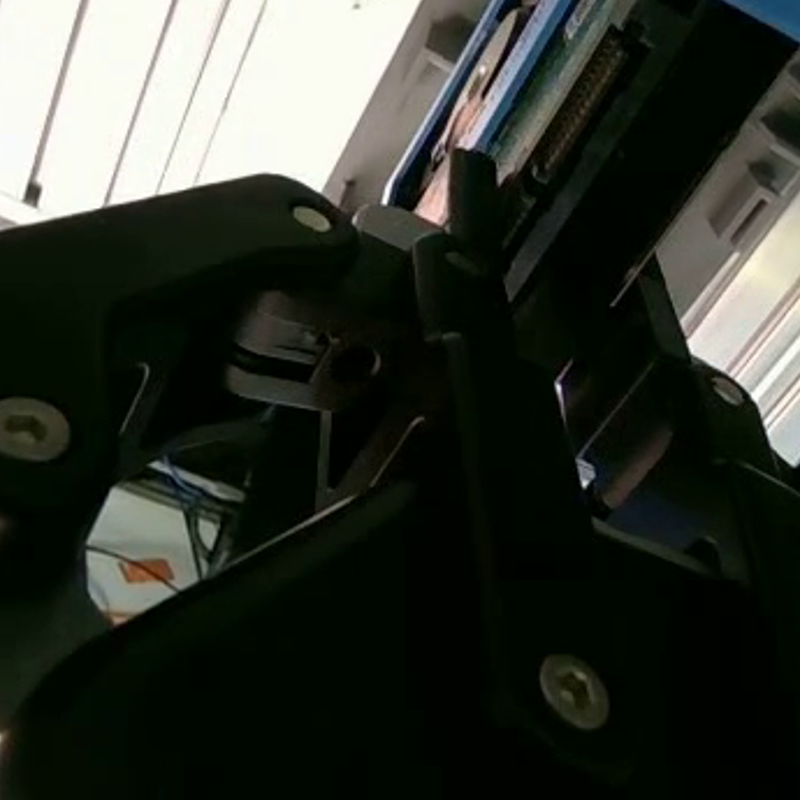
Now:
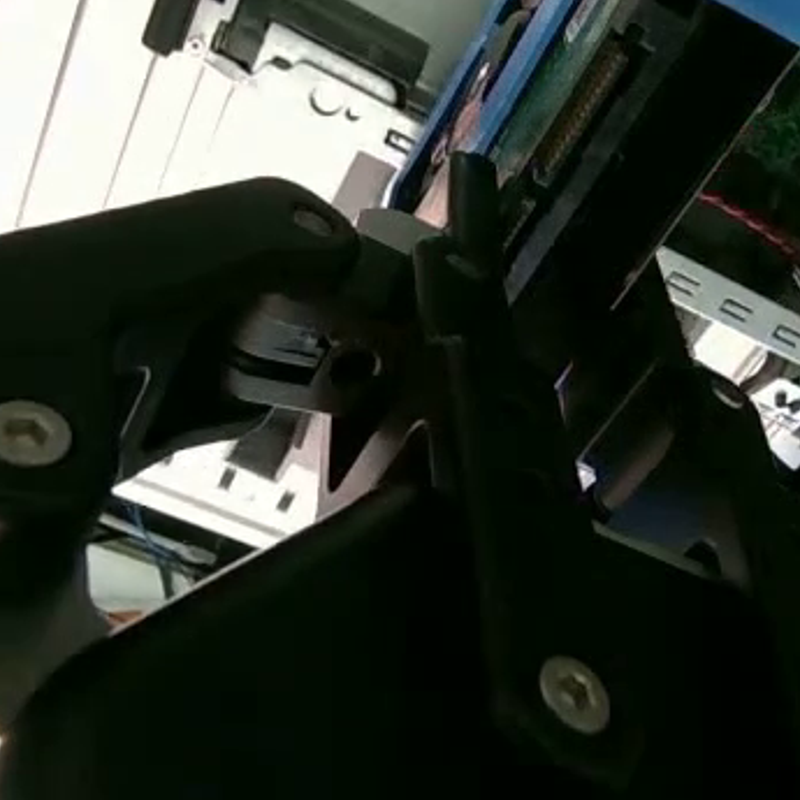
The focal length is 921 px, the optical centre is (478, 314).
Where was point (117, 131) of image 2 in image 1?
out of view
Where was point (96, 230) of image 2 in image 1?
on the gripper
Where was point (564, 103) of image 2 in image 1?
moved
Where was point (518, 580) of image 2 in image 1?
on the gripper
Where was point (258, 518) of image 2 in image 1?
hidden
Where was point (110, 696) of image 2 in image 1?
on the gripper
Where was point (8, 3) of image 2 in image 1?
out of view
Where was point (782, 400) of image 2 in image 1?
out of view
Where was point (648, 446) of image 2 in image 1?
on the gripper
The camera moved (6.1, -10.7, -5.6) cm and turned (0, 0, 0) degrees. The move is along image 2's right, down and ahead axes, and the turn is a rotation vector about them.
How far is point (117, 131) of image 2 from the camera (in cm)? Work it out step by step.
Same point in image 1: out of view, so can't triangulate
Estimated depth ≈ 46.7 cm
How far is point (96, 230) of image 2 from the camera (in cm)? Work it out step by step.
Same point in image 1: it moves with the camera, so can't triangulate
Estimated depth ≈ 9.2 cm
